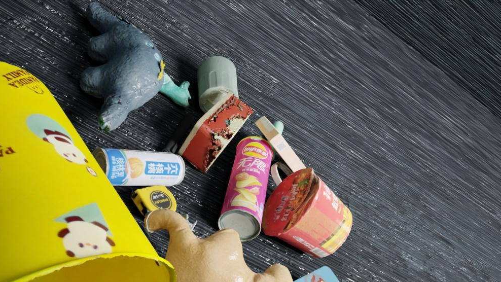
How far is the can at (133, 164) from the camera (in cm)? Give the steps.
Opposite edges: (96, 160), (185, 165)
True span parallel to the image plane ≈ 13.2 cm
Span in pixels = √((185 − 96)² + (165 − 160)²) = 89 px
Focal length ≈ 470 px
Depth = focal length × true span / span in pixels = 470 × 13.2 / 89 = 69.7 cm
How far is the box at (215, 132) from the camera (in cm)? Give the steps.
Opposite edges: (239, 98), (189, 162)
True span parallel to the image plane ≈ 14.8 cm
Span in pixels = √((239 − 189)² + (162 − 98)²) = 81 px
Depth = focal length × true span / span in pixels = 470 × 14.8 / 81 = 85.9 cm
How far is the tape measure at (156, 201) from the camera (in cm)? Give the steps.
Opposite edges: (134, 203), (174, 197)
True span parallel to the image plane ≈ 5.9 cm
Span in pixels = √((174 − 134)² + (203 − 197)²) = 40 px
Depth = focal length × true span / span in pixels = 470 × 5.9 / 40 = 69.3 cm
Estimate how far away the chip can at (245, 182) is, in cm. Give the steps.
Opposite edges: (265, 139), (240, 239)
True span parallel to the image plane ≈ 17.9 cm
Span in pixels = √((265 − 240)² + (239 − 139)²) = 103 px
Depth = focal length × true span / span in pixels = 470 × 17.9 / 103 = 81.7 cm
